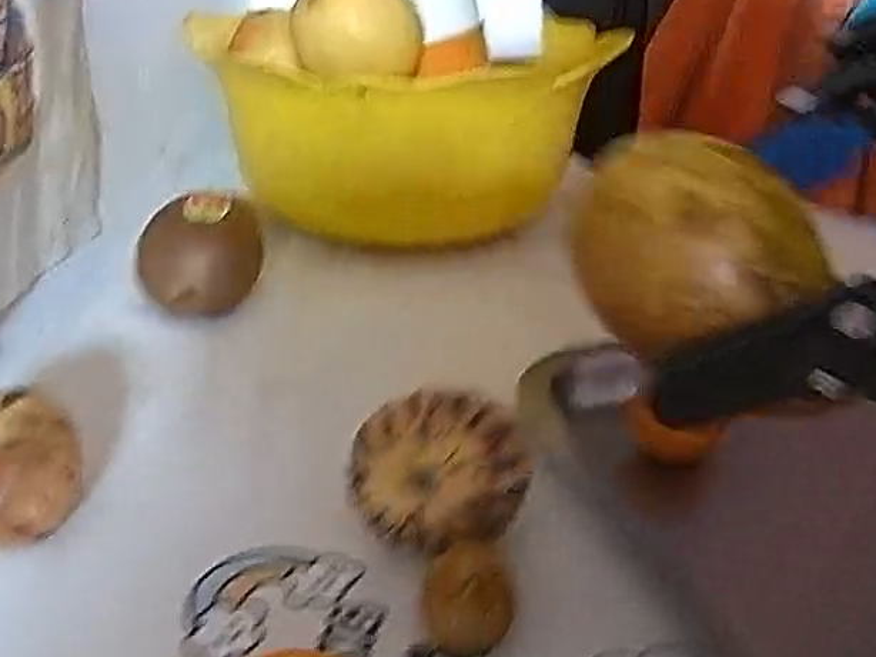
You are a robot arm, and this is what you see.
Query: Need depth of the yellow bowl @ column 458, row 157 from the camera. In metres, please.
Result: Approximately 0.45 metres
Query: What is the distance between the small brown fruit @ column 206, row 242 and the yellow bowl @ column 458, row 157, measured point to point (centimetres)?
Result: Approximately 12 centimetres
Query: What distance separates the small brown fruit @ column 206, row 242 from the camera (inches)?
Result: Approximately 17 inches
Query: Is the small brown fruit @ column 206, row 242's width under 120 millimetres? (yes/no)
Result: Yes
